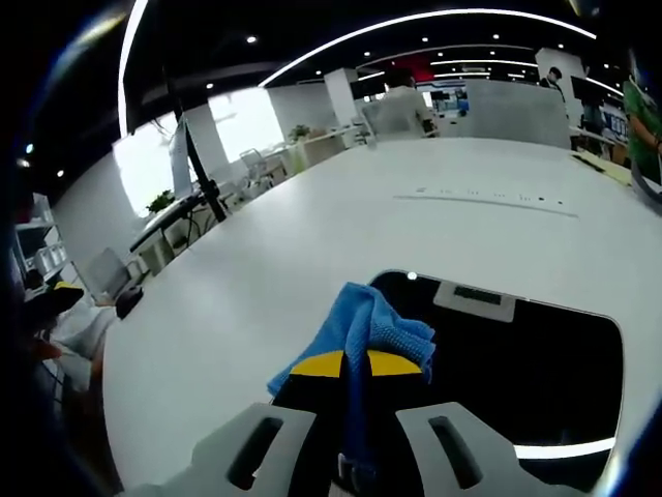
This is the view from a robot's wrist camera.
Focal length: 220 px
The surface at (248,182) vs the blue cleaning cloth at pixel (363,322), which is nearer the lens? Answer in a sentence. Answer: The blue cleaning cloth at pixel (363,322) is nearer the lens.
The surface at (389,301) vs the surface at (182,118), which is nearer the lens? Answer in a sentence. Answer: The surface at (389,301) is nearer the lens.
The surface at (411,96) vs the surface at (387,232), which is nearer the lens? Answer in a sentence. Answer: The surface at (387,232) is nearer the lens.
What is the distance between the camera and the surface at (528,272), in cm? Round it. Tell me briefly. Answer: 14 centimetres or so.
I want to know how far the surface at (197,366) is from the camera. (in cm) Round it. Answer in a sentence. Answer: I'd estimate 15 centimetres.
